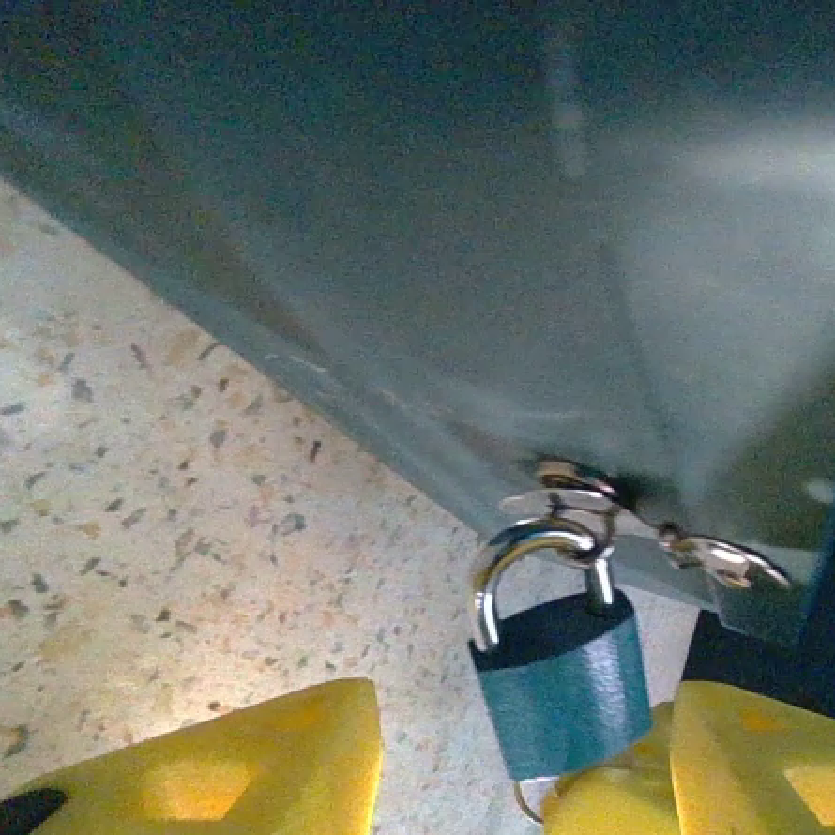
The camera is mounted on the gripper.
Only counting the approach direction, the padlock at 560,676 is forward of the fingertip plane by 1 centimeter.
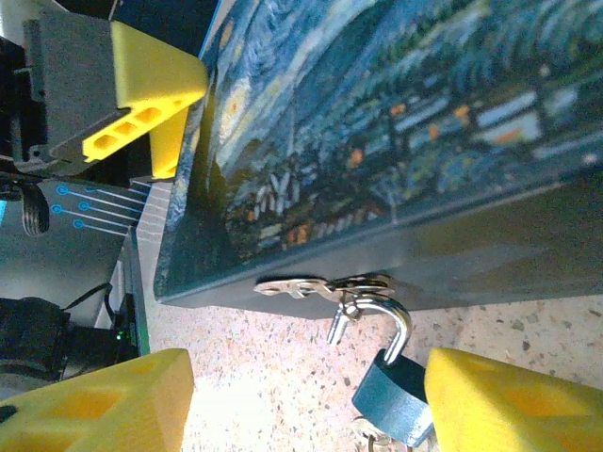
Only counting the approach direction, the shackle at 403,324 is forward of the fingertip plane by 1 centimeter.
